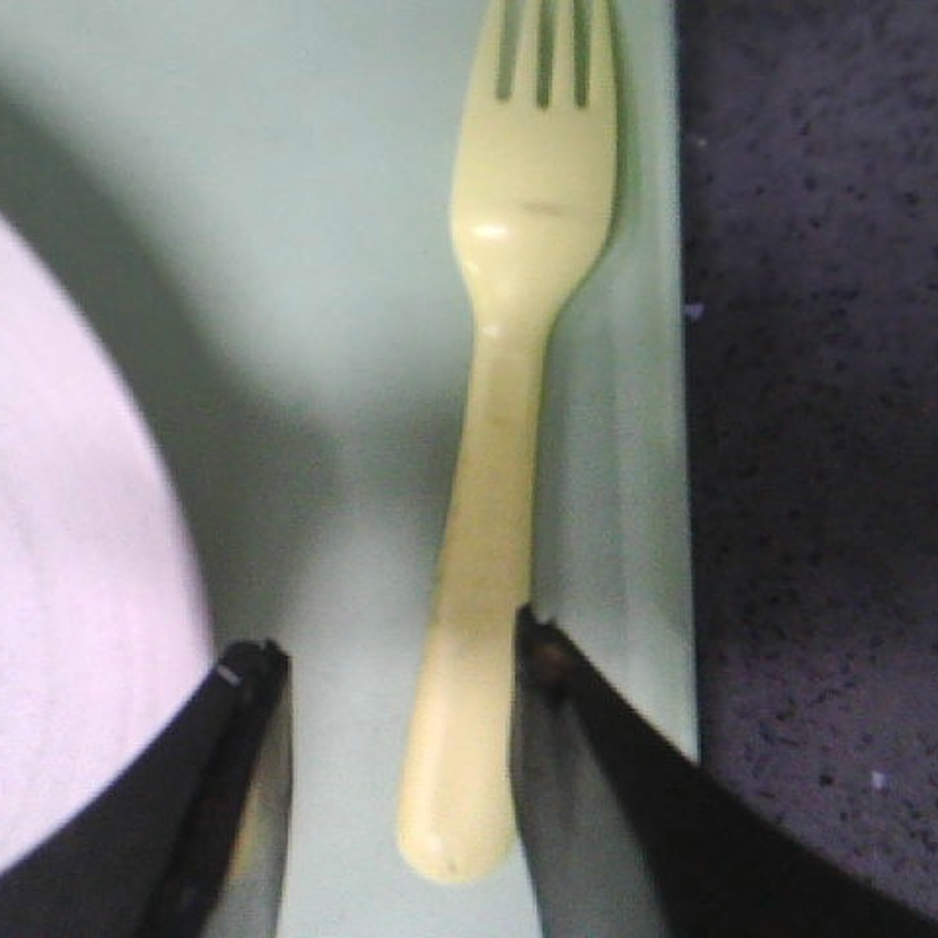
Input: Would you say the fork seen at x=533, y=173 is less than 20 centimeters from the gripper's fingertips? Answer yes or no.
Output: yes
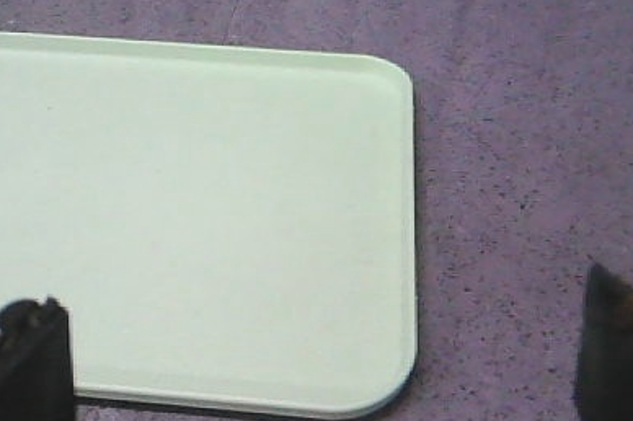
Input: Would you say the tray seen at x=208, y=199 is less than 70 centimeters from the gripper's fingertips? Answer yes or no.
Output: yes
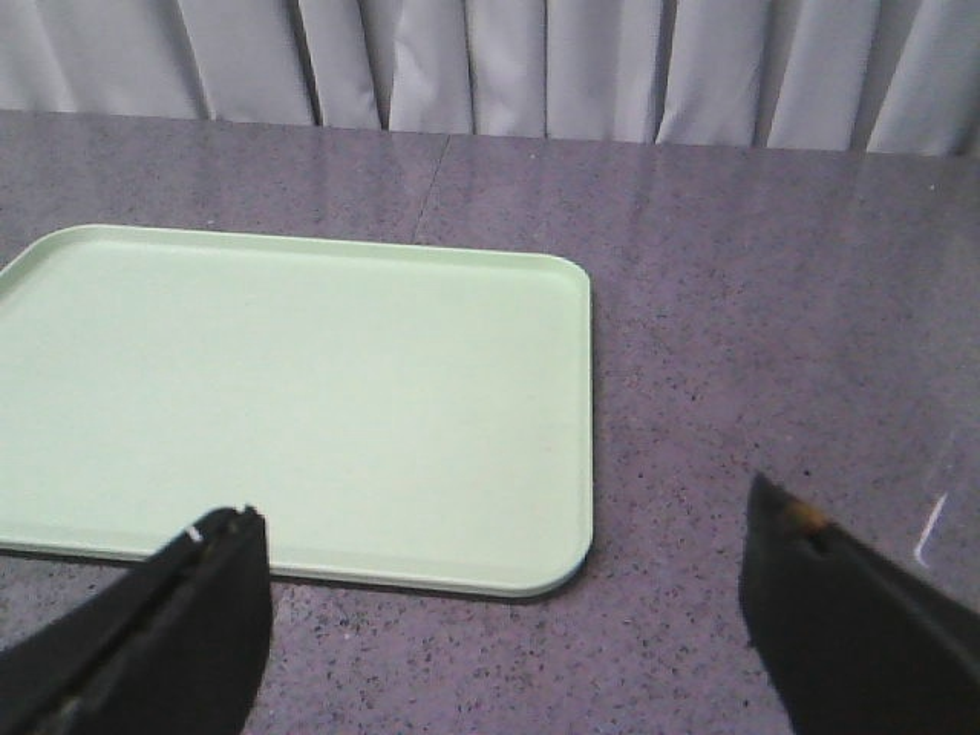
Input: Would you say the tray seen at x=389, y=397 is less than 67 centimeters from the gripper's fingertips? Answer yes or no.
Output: yes
